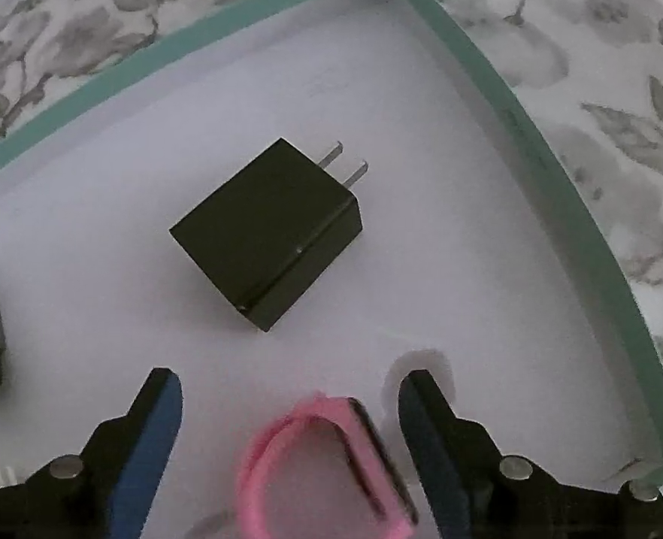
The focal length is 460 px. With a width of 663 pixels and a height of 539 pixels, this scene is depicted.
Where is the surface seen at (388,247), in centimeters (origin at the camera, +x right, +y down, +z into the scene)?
(2.0, -0.8, 16.2)

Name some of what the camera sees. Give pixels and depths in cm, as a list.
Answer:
- black square wall charger [270, 234]: 14.1 cm

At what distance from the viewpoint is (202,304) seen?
0.554ft

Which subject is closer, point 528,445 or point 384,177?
point 528,445

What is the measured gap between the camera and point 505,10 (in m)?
0.189

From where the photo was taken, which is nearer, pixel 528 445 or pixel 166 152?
pixel 528 445

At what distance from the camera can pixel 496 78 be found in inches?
5.74

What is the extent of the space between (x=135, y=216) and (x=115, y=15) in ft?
0.531

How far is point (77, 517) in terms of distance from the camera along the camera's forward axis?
0.062m

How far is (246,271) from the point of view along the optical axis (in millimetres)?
138

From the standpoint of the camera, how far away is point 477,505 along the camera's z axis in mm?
70

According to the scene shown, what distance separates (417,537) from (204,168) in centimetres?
16.4

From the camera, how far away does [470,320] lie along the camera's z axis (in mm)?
150

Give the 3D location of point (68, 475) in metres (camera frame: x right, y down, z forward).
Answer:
(-0.047, 0.038, 0.068)

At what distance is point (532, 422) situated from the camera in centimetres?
13.6

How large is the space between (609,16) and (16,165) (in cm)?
32.2

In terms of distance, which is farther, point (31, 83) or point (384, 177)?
point (31, 83)

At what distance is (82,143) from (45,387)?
0.124 metres
